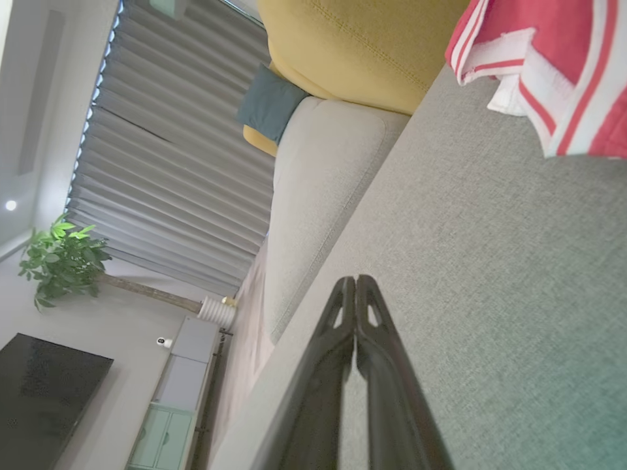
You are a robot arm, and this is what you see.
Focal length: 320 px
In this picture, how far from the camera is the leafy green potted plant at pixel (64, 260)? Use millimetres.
Around 3300 millimetres
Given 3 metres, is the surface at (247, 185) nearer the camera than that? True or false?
False
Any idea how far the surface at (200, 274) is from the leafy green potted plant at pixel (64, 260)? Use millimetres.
Around 1301 millimetres
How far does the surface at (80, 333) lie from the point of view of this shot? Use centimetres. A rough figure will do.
Around 293 centimetres
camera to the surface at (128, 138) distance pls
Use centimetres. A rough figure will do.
Around 348 centimetres
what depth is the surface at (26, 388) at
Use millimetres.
Around 2309 millimetres
